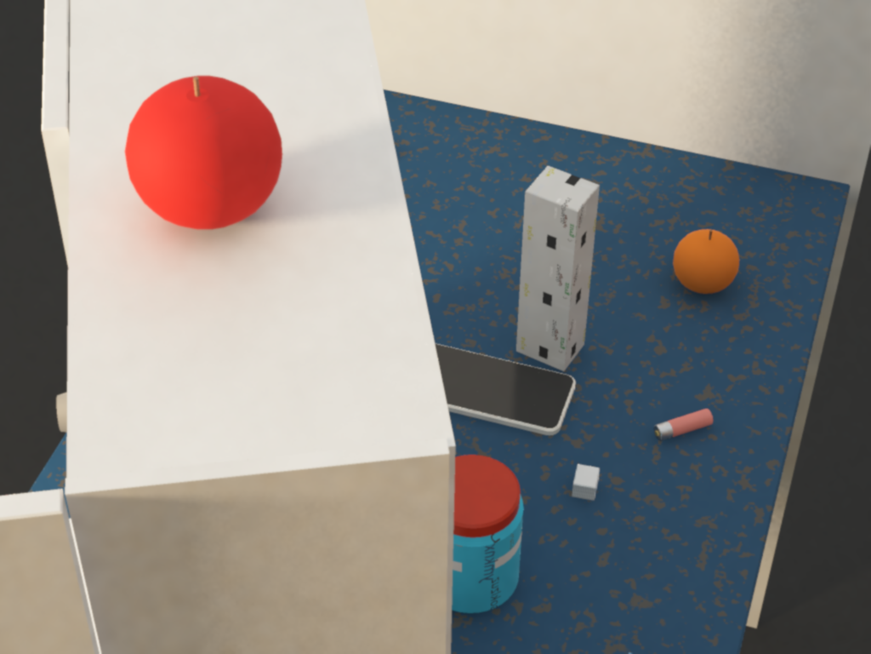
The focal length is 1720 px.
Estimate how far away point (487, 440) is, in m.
1.465
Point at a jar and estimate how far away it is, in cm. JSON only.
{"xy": [485, 534], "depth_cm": 127.0}
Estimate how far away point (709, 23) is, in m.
1.631
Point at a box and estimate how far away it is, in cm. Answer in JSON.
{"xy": [556, 266], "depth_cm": 144.4}
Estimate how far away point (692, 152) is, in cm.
174.0
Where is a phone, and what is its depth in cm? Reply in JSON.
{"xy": [504, 390], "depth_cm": 149.5}
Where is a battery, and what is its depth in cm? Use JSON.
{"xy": [683, 424], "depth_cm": 146.2}
